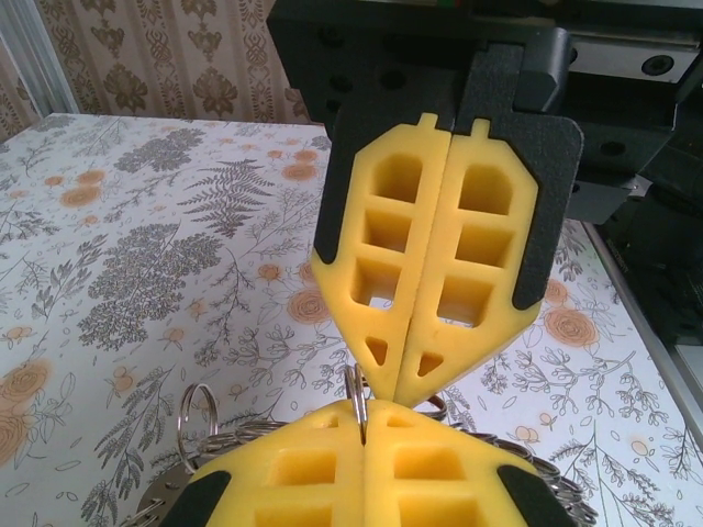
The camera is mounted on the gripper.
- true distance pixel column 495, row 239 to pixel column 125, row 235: 40.6 centimetres
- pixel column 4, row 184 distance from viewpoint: 47.5 centimetres
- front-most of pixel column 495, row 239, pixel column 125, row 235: pixel column 495, row 239
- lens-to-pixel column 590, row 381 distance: 29.3 centimetres
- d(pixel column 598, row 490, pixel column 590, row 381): 7.6 centimetres
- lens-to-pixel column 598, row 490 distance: 23.9 centimetres
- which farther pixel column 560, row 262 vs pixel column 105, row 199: pixel column 105, row 199
